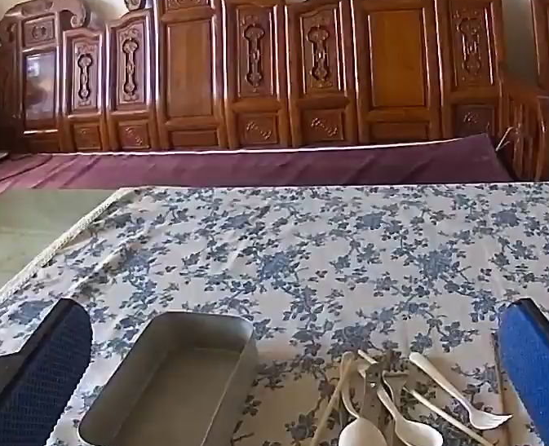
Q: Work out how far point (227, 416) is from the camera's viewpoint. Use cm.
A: ~44.9 centimetres
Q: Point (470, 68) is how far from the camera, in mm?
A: ~1434 millimetres
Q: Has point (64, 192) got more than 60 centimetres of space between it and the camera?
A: Yes
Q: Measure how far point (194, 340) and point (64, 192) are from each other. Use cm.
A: ~73.0 centimetres
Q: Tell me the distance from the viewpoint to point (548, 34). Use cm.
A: ~133.9 centimetres
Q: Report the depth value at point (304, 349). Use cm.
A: ~57.0 centimetres
